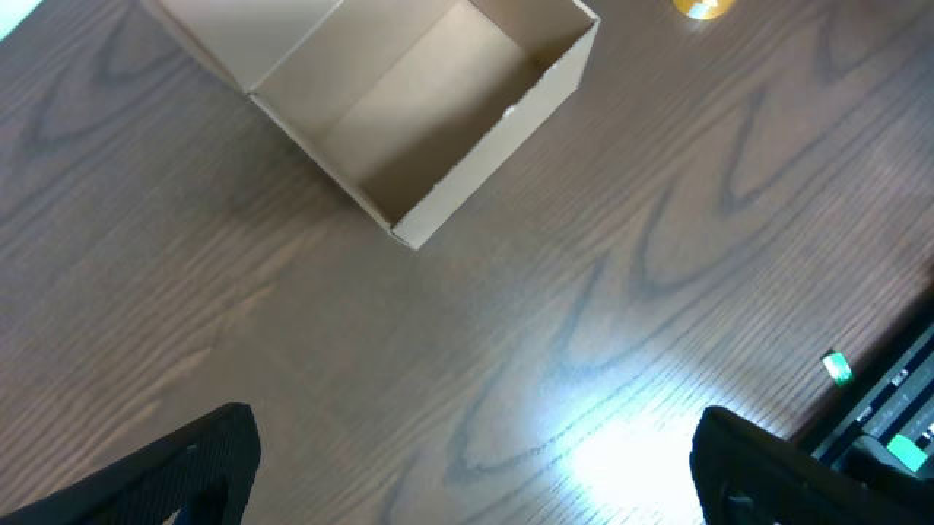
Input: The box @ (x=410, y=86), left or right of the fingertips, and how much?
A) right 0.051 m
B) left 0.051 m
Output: B)
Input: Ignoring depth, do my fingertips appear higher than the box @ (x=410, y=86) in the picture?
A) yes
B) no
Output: B)
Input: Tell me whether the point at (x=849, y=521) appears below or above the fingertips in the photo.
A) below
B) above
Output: A)
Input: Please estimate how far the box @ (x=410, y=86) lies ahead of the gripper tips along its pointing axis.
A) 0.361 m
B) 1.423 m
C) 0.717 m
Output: A)
